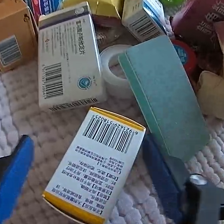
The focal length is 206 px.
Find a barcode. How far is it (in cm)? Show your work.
Pixel: (108, 134)
Edges: (88, 123), (130, 142)
Apparent span = √((130 − 88)² + (142 − 123)²) = 46 px
Real span ≈ 2.5 cm
Depth = focal length × real span ÷ apparent span = 206 × 2.5 ÷ 46 = 11.2 cm
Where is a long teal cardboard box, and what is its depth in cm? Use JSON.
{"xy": [162, 93], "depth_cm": 14.0}
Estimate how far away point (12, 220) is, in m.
0.12
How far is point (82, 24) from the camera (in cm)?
18.3
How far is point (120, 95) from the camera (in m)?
0.18
